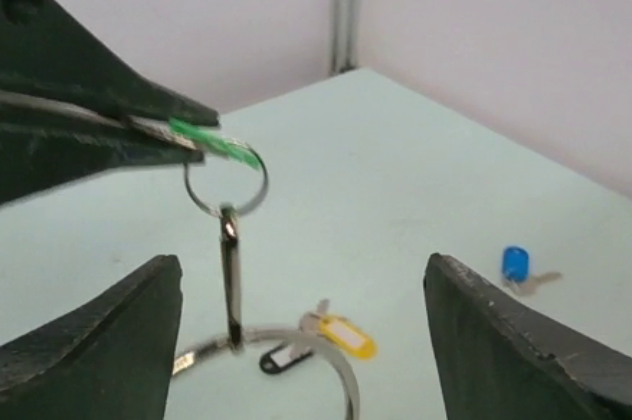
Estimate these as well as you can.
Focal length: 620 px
If the camera faces along -z, as in OpenGL, which would have the larger z coordinate, the green key @ [208, 140] or the black tag @ [280, 357]?
the green key
In this frame rotated by 180 degrees, is the yellow tag @ [344, 335] to the right or left of the green key @ [208, 140]?
left
An instruction says 'move ___ from the green key @ [208, 140] to reach the yellow tag @ [344, 335]' in the camera's view. Which word would make it wrong, right or left?
left
Would the green key @ [208, 140] lead if the black tag @ [280, 357] and the green key @ [208, 140] got reeled in toward the camera together?
yes
Taking the top-left corner as the origin, which would have the maximum y pixel coordinate, the black tag @ [280, 357] or the green key @ [208, 140]?
the black tag
